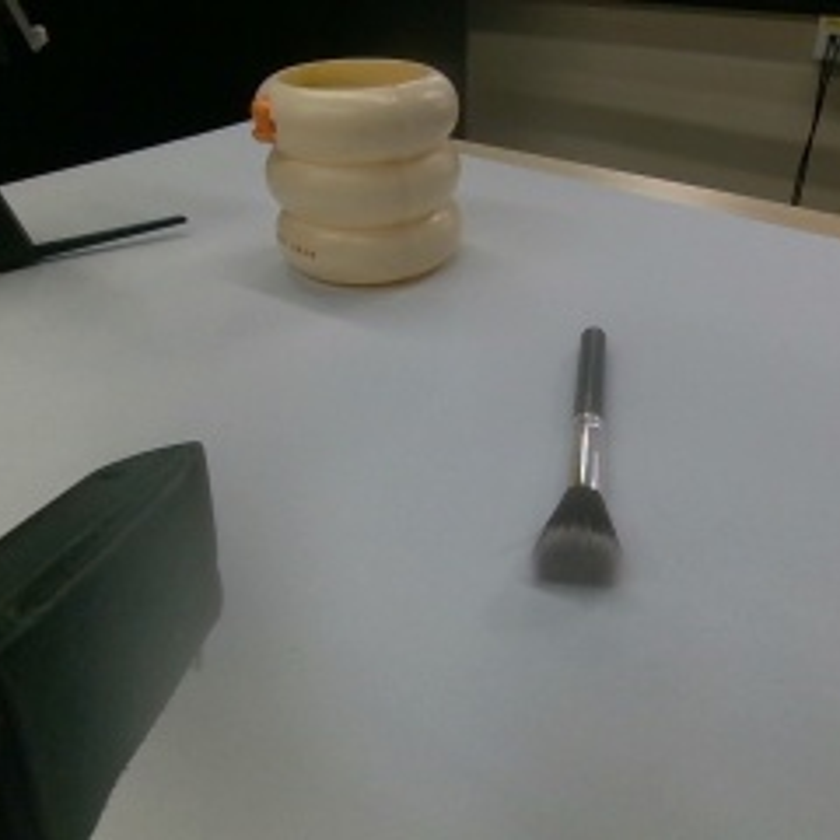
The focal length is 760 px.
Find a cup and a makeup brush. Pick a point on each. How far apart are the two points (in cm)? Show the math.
Cup: at (355, 113), depth ≈ 35.1 cm
Makeup brush: at (575, 551), depth ≈ 23.4 cm
Offset in the image plane ≈ 20.4 cm
Depth offset = 35.1 - 23.4 = 11.7 cm
Total distance = √(offset in the image plane² + depth offset²) = √(20.4² + 11.7²) = 23.5 cm
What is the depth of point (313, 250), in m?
0.39
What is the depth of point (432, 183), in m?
0.39
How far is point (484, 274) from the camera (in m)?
0.42
